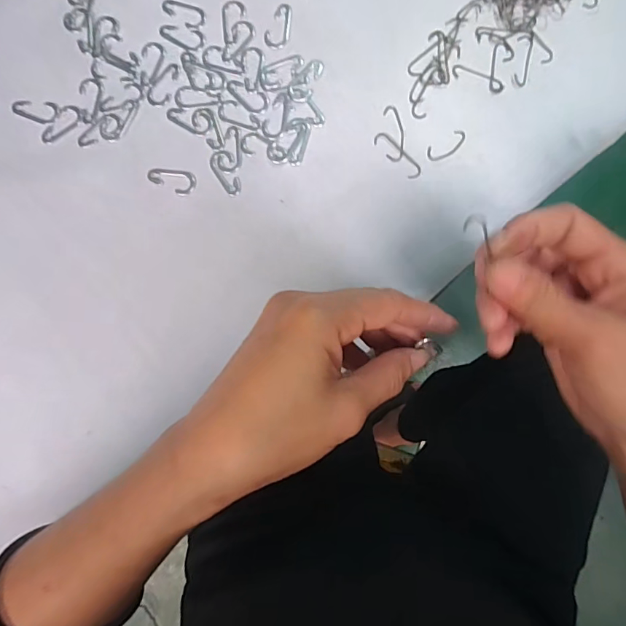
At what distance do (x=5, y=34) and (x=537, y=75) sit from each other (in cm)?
42.1

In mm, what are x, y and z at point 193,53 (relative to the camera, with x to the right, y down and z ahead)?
(-92, -205, 348)

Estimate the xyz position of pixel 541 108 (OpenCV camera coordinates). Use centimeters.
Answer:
(17.9, -16.0, 31.8)

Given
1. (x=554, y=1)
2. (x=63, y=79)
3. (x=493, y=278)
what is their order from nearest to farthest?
(x=493, y=278) < (x=554, y=1) < (x=63, y=79)

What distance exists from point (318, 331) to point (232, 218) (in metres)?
0.193

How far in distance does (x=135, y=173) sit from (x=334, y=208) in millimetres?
155

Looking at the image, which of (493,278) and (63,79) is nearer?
(493,278)

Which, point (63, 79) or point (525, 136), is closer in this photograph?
point (525, 136)

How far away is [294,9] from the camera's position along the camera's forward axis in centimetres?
34.0

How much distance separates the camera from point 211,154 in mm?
346

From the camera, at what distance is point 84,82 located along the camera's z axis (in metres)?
0.355

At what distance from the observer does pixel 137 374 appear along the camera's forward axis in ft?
1.169

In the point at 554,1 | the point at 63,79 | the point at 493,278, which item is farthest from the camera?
the point at 63,79

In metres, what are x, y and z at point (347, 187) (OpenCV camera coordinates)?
(0.028, -0.098, 0.335)

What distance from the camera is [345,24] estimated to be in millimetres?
337

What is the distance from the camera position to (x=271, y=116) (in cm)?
34.2

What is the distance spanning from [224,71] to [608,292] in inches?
12.38

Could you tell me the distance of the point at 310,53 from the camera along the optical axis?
1.113ft

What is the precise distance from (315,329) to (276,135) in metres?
0.217

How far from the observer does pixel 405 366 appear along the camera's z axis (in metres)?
0.213

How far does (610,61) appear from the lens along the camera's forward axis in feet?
1.028

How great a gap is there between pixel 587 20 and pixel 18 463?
55.1 cm
